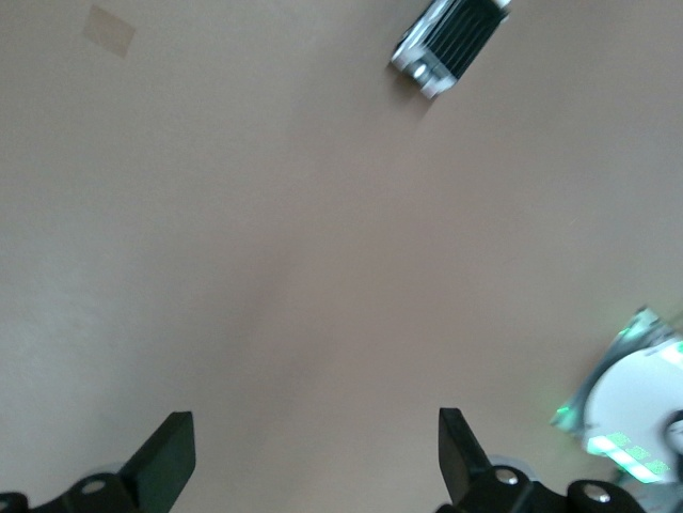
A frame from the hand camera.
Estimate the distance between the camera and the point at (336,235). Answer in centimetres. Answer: 39.0 centimeters.
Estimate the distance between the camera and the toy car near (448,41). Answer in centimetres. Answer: 33.4 centimeters.
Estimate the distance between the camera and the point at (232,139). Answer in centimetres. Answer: 34.0 centimeters.
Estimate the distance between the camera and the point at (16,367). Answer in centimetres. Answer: 34.4 centimeters.
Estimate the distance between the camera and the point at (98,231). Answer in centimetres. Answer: 33.1 centimeters.
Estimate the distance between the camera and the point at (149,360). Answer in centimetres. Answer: 37.4 centimeters.
